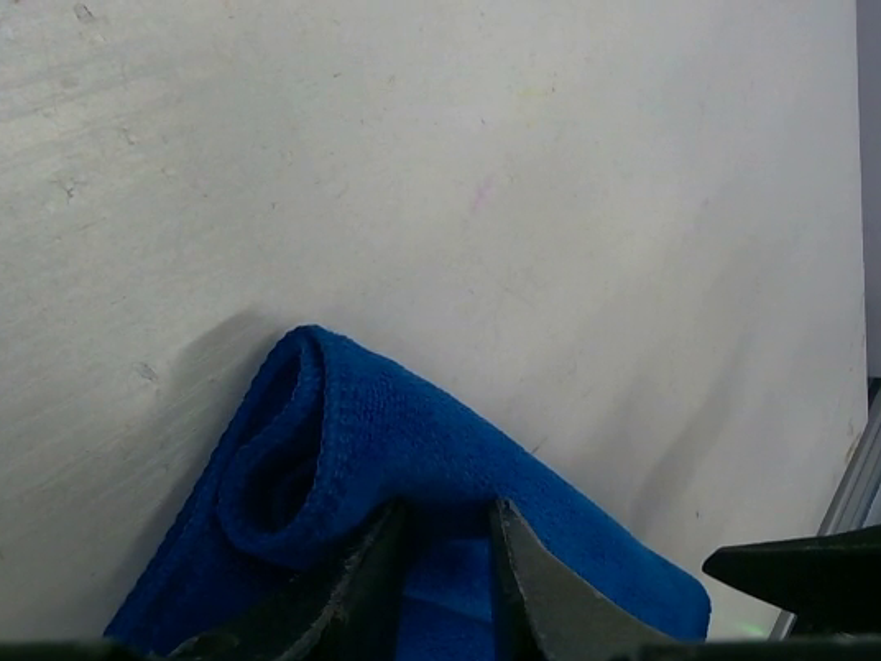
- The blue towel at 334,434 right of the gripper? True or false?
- False
